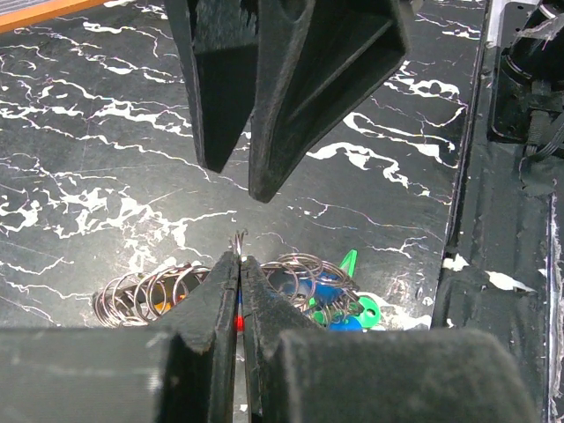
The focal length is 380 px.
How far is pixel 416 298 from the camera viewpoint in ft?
0.89

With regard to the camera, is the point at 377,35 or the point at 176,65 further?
the point at 176,65

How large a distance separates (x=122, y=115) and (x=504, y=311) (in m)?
0.35

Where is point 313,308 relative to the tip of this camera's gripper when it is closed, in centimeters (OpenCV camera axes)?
(3.2, 2.8, 4.0)

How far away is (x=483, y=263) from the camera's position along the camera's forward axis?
0.29 m

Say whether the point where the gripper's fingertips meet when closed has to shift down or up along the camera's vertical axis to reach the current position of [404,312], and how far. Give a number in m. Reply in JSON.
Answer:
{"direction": "down", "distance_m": 0.050}

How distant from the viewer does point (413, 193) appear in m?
0.32

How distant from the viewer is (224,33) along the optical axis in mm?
135

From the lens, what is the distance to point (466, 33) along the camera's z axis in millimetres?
421

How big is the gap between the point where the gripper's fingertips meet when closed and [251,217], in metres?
0.15

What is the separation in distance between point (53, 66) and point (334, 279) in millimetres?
386

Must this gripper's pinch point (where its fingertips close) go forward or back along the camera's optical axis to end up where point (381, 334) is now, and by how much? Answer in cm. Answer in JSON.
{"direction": "back", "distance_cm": 11.4}

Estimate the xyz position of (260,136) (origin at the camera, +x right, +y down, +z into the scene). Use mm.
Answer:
(-8, -28, 141)

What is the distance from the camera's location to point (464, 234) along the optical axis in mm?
301

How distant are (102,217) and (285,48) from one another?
24.1 centimetres

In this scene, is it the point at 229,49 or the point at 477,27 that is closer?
the point at 229,49

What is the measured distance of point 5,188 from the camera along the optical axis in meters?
0.31

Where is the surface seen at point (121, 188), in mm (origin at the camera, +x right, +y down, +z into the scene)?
(-136, -20, 310)

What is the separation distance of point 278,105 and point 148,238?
0.642 ft

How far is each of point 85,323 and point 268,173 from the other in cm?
19.6

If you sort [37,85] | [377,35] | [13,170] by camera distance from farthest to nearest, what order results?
[37,85] → [13,170] → [377,35]

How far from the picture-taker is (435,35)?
41.9 cm

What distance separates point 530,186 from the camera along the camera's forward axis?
325 mm

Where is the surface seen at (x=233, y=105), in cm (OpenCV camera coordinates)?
(-2.1, -4.5, 16.0)

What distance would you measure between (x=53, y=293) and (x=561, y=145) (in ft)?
1.38

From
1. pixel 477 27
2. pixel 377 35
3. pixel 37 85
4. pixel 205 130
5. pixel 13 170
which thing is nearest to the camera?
pixel 377 35

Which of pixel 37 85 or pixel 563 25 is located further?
pixel 37 85
